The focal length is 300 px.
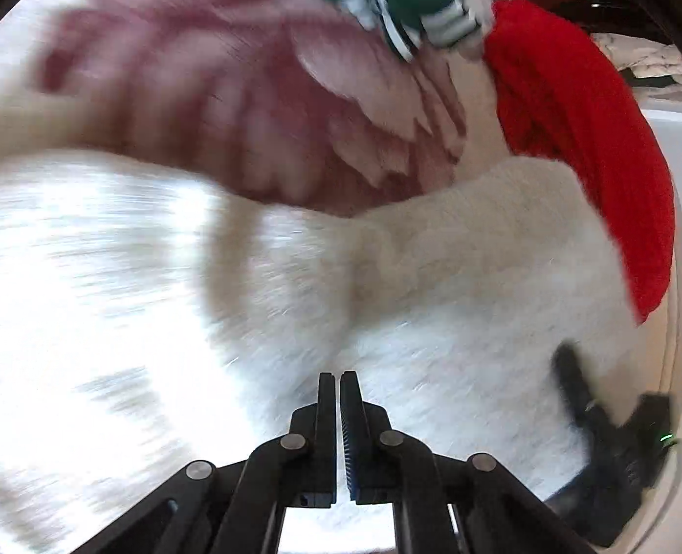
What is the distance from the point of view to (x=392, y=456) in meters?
0.065

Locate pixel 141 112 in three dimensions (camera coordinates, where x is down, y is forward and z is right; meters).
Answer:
(-0.091, 0.117, -0.104)

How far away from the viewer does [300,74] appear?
0.171 meters

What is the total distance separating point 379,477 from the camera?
6.3 cm

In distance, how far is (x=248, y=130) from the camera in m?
0.156

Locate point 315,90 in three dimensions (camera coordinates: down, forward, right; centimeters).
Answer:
(-12.9, 18.0, -1.6)

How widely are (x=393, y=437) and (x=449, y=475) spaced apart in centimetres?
1.9

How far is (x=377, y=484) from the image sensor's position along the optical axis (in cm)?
6.1

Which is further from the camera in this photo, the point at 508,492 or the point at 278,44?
the point at 278,44

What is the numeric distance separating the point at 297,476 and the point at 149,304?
10.1 centimetres

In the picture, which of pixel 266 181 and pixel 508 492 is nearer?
pixel 508 492

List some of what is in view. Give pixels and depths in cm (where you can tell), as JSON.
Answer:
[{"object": "fluffy cream-white fleece garment", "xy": [139, 311], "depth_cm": 11.5}, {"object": "crumpled red knit garment", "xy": [584, 145]}, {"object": "plush floral blanket", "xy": [237, 115], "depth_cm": 15.1}]

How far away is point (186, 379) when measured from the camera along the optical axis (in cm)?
12.2

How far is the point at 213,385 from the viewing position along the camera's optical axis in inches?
4.91

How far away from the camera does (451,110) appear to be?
0.274m

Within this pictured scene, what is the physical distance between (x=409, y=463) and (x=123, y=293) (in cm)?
13.2

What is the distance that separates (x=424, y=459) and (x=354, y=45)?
0.274 m

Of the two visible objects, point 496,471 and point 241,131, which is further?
point 241,131
